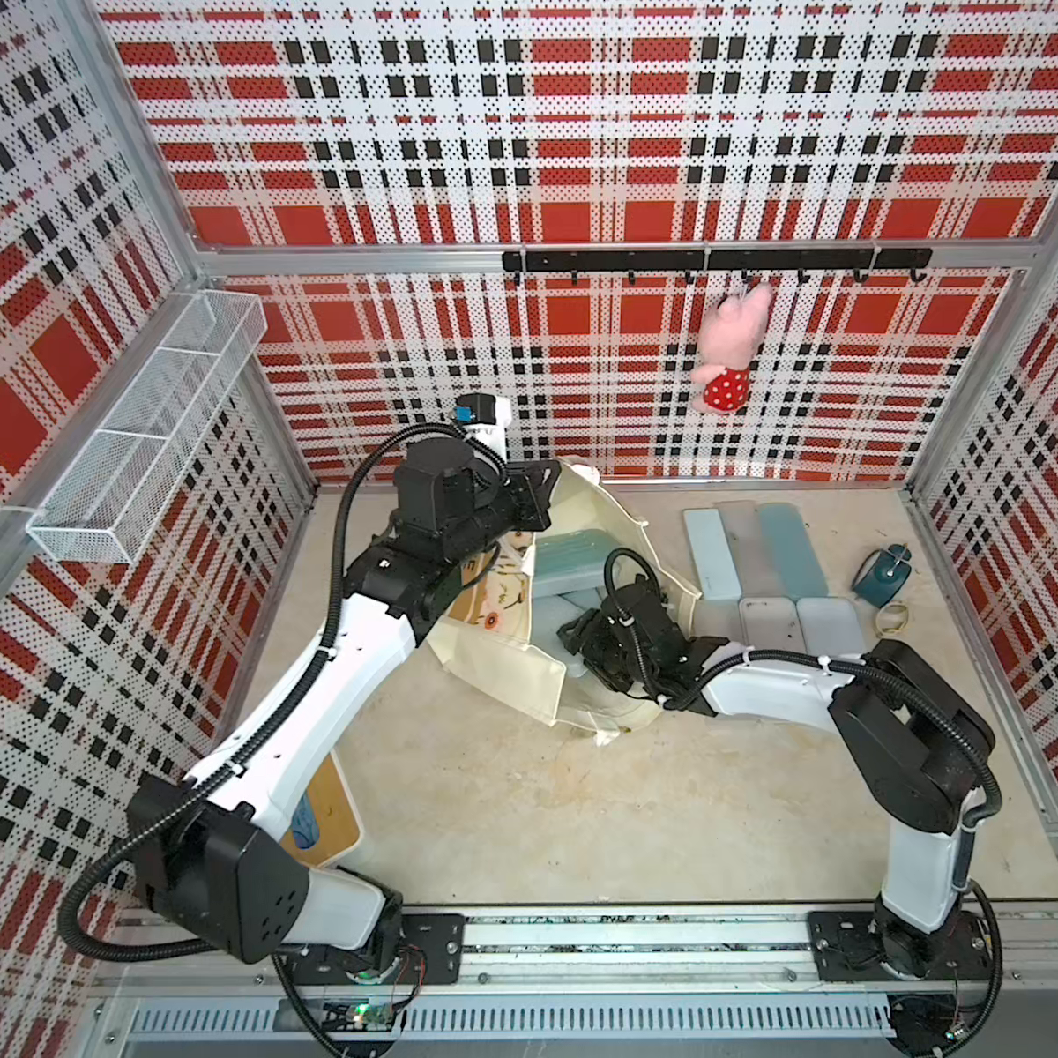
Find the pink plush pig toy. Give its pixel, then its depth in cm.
(729, 333), 93.3 cm
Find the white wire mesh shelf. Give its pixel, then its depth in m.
(105, 509), 0.694 m
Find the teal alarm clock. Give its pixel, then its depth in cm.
(882, 575), 100.0 cm
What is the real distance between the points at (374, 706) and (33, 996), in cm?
44.6
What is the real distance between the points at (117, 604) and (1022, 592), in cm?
125.4
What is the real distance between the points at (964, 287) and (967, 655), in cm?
56.6
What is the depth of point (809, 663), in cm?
58.2
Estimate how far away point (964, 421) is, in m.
1.118
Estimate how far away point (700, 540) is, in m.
1.143
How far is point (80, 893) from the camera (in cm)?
38.1
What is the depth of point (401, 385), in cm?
111.3
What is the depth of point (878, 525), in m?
1.175
